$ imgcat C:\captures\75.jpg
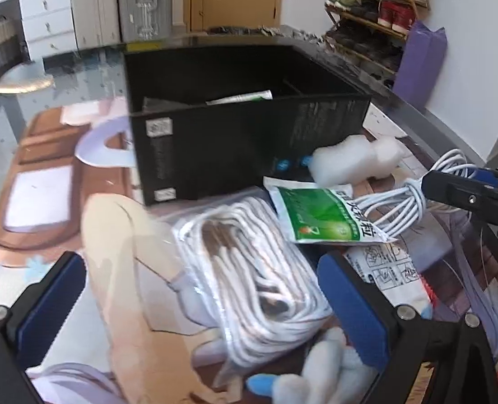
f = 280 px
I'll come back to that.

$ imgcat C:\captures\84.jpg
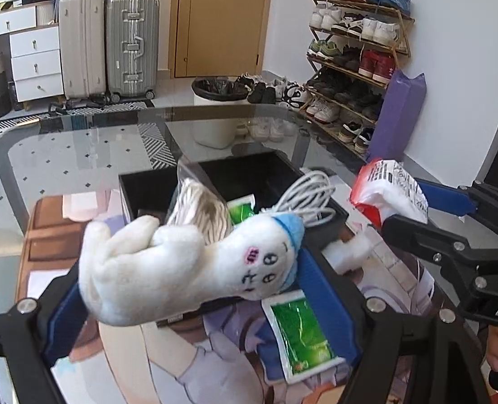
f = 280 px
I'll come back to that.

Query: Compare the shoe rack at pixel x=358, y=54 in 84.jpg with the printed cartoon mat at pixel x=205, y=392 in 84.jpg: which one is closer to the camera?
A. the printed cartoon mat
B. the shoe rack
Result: A.
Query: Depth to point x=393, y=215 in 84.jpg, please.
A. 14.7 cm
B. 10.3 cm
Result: A.
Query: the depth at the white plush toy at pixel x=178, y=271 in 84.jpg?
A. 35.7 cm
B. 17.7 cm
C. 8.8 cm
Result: C.
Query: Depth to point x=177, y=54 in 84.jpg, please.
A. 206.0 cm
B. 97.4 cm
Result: A.
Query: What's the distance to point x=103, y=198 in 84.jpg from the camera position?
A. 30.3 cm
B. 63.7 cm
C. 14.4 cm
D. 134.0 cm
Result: A.
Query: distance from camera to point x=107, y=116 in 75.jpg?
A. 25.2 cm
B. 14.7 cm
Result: A.
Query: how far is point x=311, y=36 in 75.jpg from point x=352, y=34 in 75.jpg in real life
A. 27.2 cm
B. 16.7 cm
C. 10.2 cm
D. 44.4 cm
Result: D.
